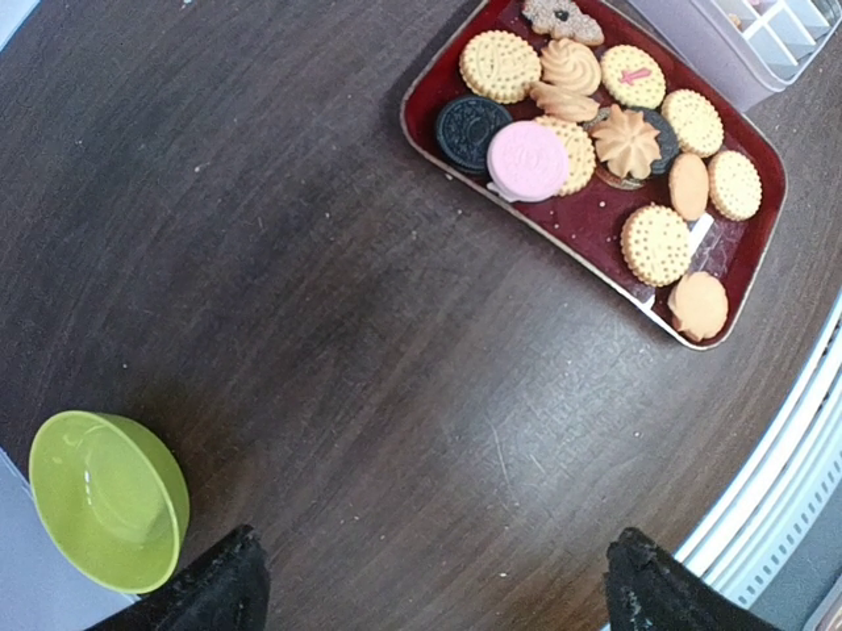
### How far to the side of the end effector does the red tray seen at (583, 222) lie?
right 0.085 metres

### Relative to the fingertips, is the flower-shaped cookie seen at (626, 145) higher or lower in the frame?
higher

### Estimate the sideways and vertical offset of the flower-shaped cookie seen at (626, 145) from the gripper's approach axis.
right 0.108 metres, then up 0.091 metres

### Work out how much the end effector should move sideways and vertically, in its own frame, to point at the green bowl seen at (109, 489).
left 0.211 metres, then down 0.099 metres

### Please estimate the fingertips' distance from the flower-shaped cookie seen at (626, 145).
0.231 metres

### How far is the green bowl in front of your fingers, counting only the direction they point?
0.094 metres

